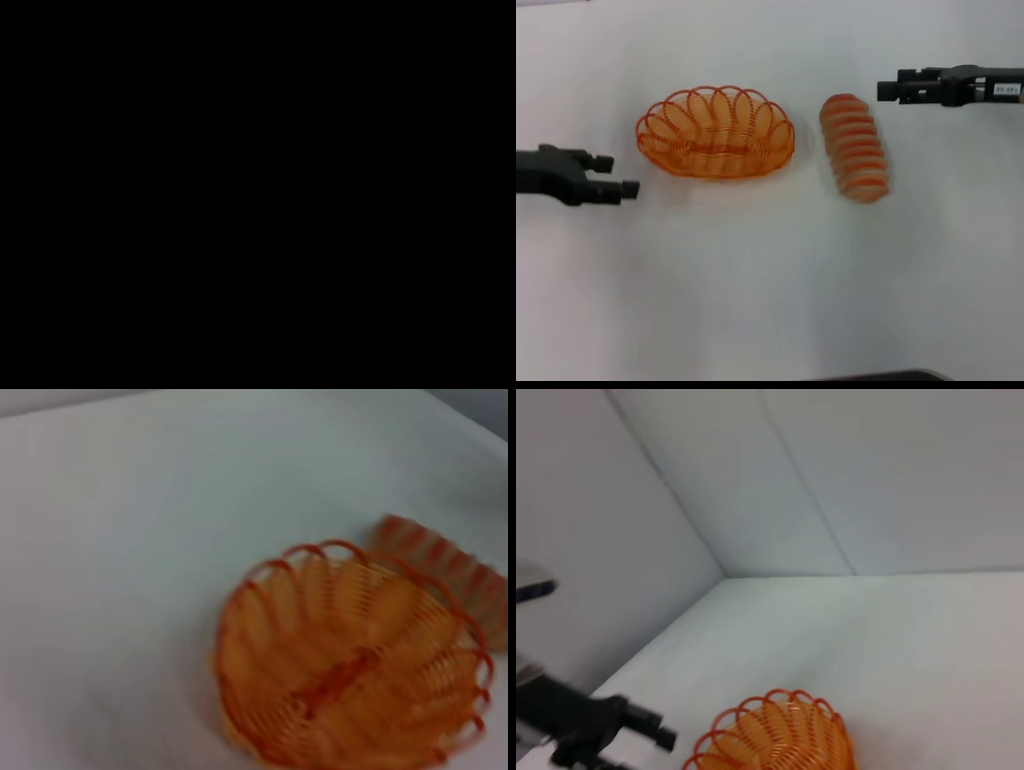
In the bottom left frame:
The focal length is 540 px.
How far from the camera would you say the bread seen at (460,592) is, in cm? The depth is 36.8 cm.
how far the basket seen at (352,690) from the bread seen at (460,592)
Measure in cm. Roughly 12.3 cm.
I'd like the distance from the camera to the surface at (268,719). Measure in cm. About 26.4 cm.
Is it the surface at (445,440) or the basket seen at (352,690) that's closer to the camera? The basket seen at (352,690), it seems.
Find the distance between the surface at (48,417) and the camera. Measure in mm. Somewhere near 391 mm.
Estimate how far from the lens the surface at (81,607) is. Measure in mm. It's 280 mm away.
